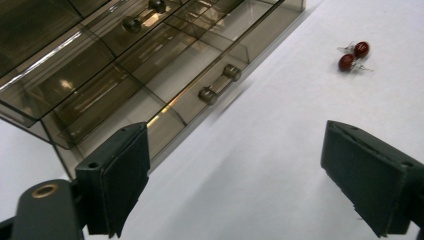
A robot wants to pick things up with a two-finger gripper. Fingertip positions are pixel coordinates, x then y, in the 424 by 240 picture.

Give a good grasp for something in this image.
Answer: [[308, 81], [397, 36]]

